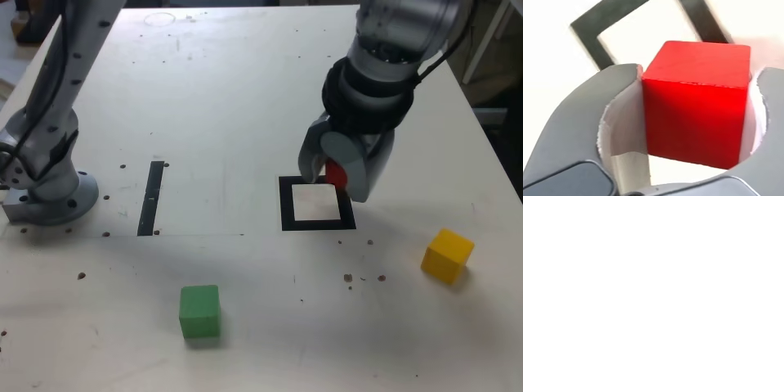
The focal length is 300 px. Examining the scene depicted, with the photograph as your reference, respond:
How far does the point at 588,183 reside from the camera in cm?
6.8

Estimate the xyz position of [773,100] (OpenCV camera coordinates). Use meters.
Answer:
(0.034, 0.001, 0.084)

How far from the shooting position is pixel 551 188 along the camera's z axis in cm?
6.7

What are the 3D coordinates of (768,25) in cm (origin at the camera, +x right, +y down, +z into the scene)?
(7.2, -4.5, 18.5)

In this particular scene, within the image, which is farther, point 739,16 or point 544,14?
point 544,14

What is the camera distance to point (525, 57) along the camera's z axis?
241mm

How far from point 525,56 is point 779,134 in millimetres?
221

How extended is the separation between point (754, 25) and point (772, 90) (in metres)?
0.11

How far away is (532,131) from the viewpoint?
27.5 cm

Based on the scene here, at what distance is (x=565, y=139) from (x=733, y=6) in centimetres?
14.6

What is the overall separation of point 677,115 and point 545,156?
5.0cm

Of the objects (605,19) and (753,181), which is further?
(605,19)

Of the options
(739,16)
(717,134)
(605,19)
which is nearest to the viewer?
(717,134)

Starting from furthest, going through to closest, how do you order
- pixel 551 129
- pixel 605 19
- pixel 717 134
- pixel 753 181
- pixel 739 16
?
pixel 605 19 > pixel 739 16 > pixel 717 134 > pixel 551 129 > pixel 753 181

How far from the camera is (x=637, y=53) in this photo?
0.703ft

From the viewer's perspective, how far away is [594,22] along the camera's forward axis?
213 millimetres

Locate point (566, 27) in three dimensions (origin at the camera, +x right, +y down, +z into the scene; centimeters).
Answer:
(-6.6, -5.3, 22.0)

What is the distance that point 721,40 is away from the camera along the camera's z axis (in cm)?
19.6

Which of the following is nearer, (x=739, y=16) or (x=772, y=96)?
(x=772, y=96)

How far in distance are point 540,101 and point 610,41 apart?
0.301 feet

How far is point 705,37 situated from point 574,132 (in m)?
0.14

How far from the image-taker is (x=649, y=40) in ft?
0.68

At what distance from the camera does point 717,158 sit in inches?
4.46
